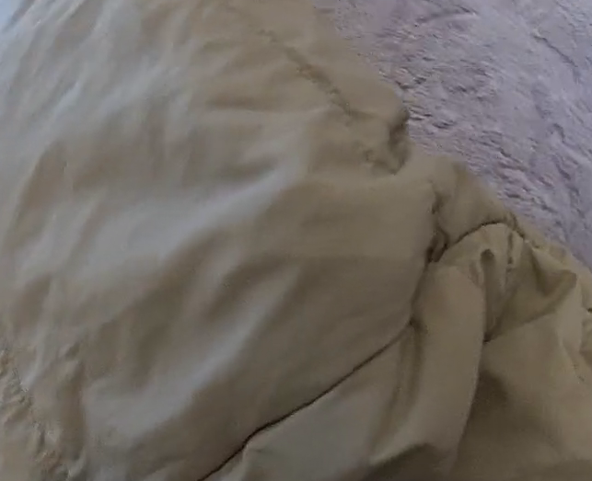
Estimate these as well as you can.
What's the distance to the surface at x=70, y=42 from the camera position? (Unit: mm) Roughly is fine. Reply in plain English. That's 125 mm.
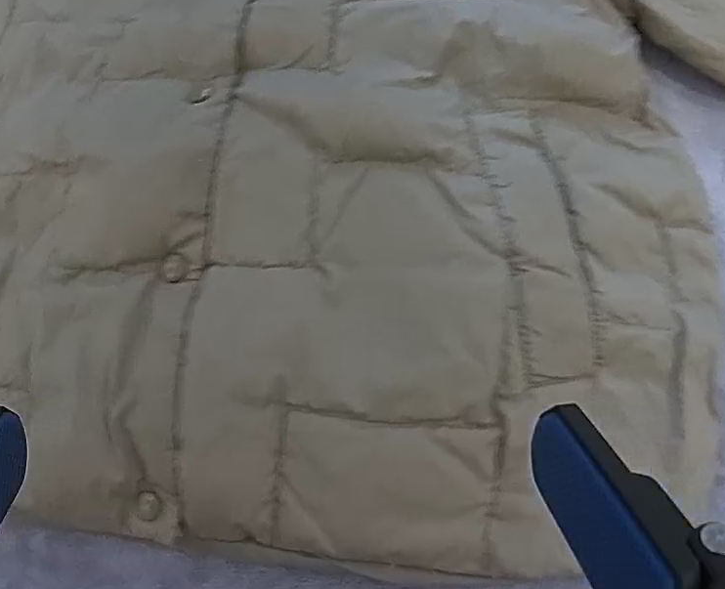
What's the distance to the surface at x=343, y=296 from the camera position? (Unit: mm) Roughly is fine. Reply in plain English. That's 280 mm.
